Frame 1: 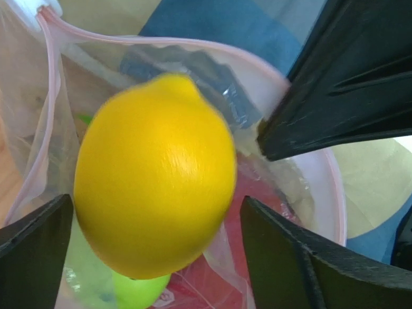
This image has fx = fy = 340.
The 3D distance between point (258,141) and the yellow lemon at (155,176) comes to five centimetres.
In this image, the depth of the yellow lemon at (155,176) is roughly twelve centimetres.
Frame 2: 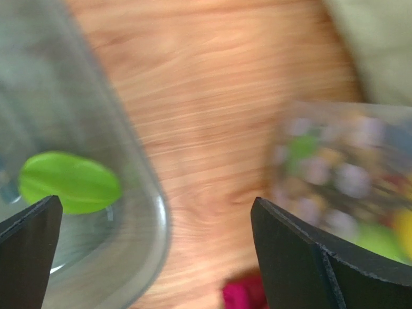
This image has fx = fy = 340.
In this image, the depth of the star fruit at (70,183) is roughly thirty-one centimetres.
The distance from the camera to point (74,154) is thirty-five centimetres.
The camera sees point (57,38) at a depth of thirty-five centimetres.
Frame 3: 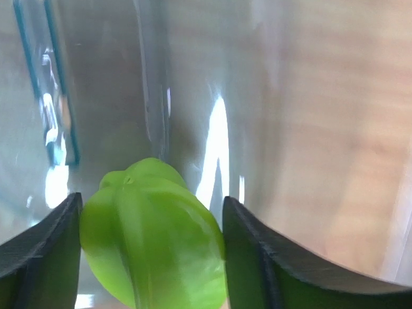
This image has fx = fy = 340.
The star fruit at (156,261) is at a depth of twelve centimetres.
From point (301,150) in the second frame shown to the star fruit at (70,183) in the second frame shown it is twenty-six centimetres.
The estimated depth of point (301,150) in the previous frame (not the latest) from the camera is forty-one centimetres.
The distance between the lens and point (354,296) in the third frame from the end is seven centimetres.
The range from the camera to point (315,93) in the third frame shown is eighteen centimetres.
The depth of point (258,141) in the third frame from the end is fifteen centimetres.
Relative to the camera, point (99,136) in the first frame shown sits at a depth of thirteen centimetres.
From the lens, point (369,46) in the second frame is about forty-two centimetres away.
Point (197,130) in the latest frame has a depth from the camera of seventeen centimetres.
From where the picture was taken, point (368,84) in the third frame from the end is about thirteen centimetres away.
